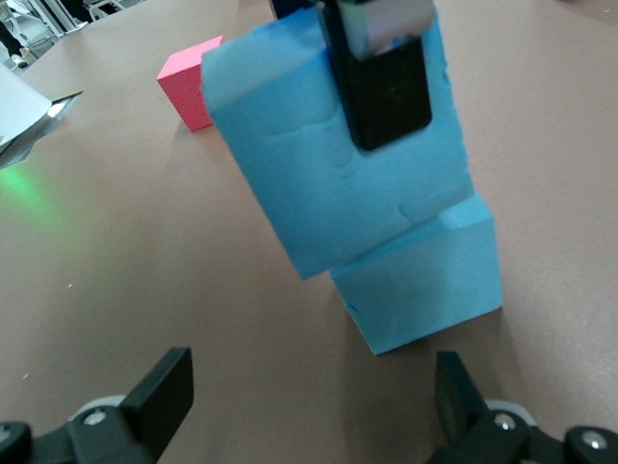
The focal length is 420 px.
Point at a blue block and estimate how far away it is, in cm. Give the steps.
Pixel: (432, 279)
Endpoints: (354, 318), (496, 247)
Span in pixels = sqrt((496 - 354)**2 + (318 - 247)**2) = 159 px
Real span ~ 6.3 cm
Depth = focal length * real span / span in pixels = 420 * 6.3 / 159 = 16.6 cm
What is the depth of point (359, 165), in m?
0.118
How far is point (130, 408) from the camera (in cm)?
11.3
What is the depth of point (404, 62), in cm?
9.9
